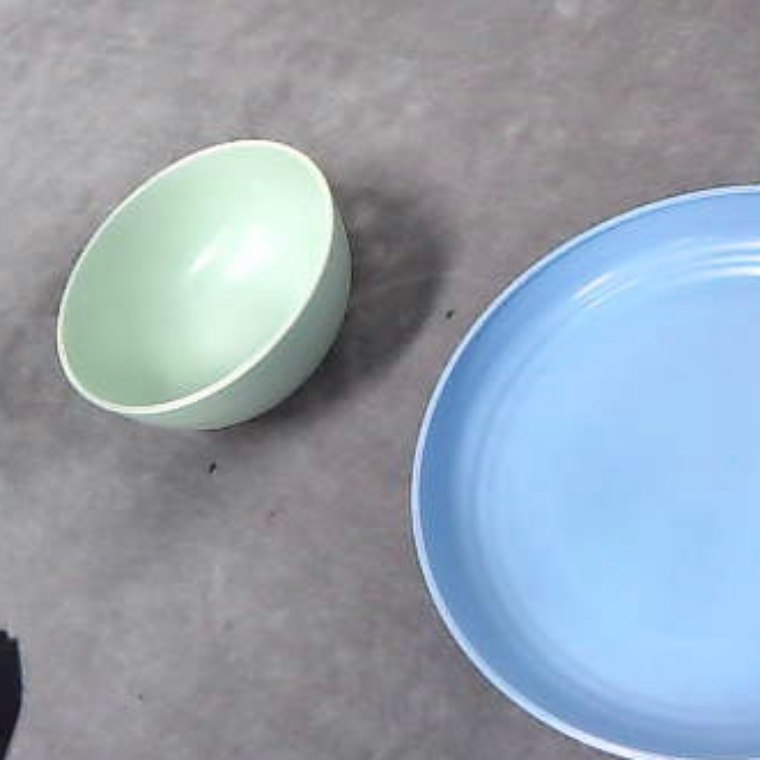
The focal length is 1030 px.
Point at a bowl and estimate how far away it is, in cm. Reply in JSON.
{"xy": [210, 281], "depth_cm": 49.1}
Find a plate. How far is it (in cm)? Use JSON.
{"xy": [747, 469], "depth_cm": 34.0}
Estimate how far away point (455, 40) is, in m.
0.502
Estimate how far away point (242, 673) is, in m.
0.386
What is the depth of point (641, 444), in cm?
36.0
